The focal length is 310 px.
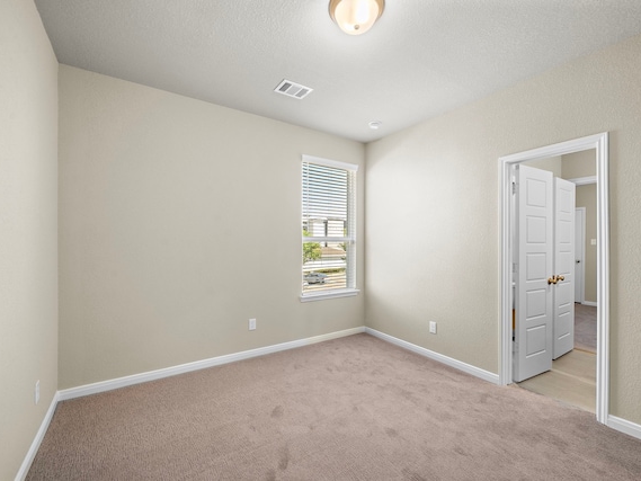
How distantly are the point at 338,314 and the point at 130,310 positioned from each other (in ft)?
7.98

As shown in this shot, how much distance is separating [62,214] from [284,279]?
216 cm

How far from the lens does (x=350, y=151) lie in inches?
169

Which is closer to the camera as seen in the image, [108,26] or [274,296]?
[108,26]

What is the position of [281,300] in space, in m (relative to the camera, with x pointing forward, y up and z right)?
(3.71, -0.72, -0.47)

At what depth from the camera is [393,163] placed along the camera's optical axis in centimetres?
398

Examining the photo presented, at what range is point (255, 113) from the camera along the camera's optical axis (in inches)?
136

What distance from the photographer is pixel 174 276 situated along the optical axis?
9.99 ft

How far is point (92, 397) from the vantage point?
8.57 ft

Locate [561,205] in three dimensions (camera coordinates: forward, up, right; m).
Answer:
(3.41, 0.39, 2.73)

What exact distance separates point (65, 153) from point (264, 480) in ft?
9.28

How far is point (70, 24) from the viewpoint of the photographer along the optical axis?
6.83 feet

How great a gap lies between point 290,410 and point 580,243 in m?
7.27

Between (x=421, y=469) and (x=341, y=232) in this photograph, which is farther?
(x=341, y=232)

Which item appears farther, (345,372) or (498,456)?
(345,372)

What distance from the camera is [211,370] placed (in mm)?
3155

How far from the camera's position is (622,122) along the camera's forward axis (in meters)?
2.10

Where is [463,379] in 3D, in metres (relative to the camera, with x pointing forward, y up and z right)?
(2.95, -1.34, 1.39)

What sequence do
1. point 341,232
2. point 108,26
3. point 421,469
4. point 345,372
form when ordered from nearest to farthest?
1. point 421,469
2. point 108,26
3. point 345,372
4. point 341,232

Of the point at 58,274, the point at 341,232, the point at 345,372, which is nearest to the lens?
the point at 58,274

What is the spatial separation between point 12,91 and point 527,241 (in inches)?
155

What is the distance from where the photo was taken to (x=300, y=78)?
2.67 meters

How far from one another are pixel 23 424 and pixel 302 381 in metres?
1.90
